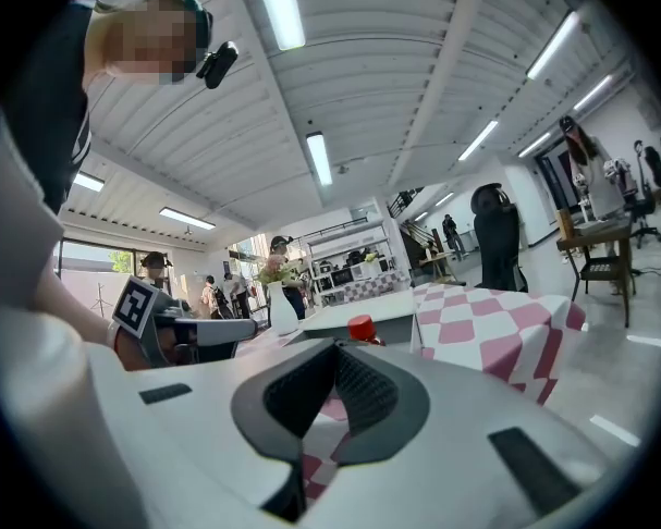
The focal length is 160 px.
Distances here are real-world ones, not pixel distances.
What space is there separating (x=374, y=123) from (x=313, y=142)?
113.3cm

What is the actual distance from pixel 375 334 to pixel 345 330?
142 millimetres

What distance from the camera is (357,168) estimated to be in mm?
3124

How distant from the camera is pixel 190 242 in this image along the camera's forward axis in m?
3.972

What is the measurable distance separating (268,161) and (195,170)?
115.2 centimetres

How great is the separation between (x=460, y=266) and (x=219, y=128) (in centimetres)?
594.7

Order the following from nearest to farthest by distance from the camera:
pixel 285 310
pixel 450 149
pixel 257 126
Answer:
pixel 285 310
pixel 257 126
pixel 450 149

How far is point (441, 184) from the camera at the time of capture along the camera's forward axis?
3.920m

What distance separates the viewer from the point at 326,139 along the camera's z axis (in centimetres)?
214.0

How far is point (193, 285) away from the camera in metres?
3.513

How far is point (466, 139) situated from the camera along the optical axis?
2.418 m

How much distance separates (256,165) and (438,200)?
16.712 ft

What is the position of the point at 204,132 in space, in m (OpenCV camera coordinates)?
(-1.529, -1.564, 1.328)

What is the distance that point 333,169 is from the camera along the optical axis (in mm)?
2977

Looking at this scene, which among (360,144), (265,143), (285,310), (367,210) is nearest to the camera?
(285,310)

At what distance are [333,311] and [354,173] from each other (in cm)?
363.9

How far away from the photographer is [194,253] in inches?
164.44

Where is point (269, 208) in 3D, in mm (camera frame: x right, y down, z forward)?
(-1505, -1370, 3770)

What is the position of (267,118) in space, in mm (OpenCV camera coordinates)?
(-778, -1767, 1499)

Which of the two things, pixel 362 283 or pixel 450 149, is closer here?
pixel 362 283

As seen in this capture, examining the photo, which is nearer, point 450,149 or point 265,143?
point 265,143

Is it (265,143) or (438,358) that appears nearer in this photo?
(438,358)

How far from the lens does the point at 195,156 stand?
1.597 meters
